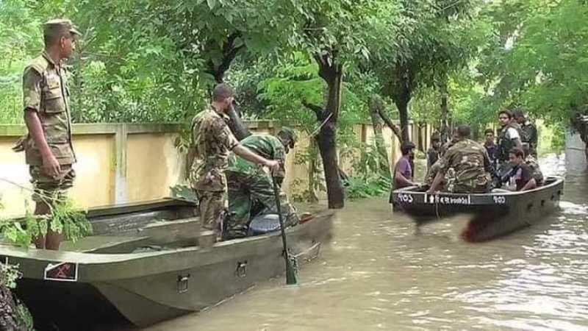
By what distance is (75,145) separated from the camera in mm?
10125

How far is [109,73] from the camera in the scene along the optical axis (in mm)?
12953

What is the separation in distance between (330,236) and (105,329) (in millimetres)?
5065

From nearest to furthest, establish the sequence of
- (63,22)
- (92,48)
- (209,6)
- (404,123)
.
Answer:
(63,22) → (209,6) → (92,48) → (404,123)

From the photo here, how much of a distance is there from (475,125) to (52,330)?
82.8 ft

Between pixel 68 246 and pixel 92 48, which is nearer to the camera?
pixel 68 246

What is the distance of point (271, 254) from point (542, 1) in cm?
1625

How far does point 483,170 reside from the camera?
12344 mm

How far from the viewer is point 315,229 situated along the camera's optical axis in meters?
9.76

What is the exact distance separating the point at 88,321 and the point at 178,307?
89 centimetres

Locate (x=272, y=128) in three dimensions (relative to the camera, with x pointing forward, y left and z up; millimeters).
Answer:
(15773, 425, 728)

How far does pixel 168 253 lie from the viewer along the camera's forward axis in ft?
21.0

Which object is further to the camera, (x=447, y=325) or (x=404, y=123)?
(x=404, y=123)

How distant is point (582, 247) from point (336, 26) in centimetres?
490

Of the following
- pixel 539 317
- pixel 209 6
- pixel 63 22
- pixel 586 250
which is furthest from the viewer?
pixel 586 250

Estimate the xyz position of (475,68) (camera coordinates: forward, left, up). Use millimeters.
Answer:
(27375, -6165, 3289)

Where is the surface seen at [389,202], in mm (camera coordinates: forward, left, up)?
(16516, -1969, -762)

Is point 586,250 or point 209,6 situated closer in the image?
point 209,6

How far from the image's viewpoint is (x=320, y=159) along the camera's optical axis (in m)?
16.8

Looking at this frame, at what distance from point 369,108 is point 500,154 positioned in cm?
553

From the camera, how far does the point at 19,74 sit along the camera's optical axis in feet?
41.4

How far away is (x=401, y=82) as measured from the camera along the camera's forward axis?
19.1 m

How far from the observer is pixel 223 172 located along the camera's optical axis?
27.3 feet
